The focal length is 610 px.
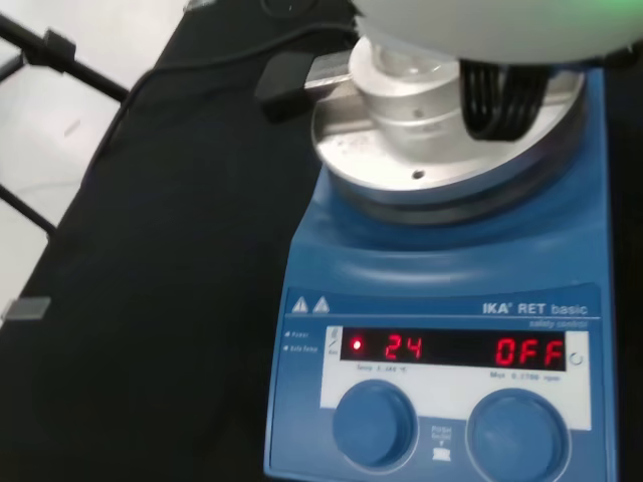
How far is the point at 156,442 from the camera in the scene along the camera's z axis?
368 millimetres

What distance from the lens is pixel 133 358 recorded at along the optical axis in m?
0.418

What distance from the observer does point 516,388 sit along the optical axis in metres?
0.264

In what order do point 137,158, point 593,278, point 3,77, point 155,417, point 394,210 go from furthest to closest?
point 3,77 → point 137,158 → point 155,417 → point 394,210 → point 593,278

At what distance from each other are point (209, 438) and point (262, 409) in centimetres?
3.5

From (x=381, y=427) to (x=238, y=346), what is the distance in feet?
0.455

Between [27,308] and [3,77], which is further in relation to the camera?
[3,77]

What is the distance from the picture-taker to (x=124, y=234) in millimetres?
510

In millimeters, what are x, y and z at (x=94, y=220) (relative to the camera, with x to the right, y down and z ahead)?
(-200, -19, 539)

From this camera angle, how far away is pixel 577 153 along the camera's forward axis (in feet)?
0.999

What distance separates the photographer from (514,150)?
28.4 centimetres

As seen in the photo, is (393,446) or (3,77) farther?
(3,77)

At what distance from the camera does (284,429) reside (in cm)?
30.5

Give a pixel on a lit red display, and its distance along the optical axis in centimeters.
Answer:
(456,351), 28.1 centimeters

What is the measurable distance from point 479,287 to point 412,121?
0.290 ft

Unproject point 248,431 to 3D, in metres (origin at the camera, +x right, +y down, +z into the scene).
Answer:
(-0.043, 0.107, 0.348)

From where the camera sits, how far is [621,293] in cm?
31.4

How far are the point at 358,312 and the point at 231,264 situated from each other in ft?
0.509
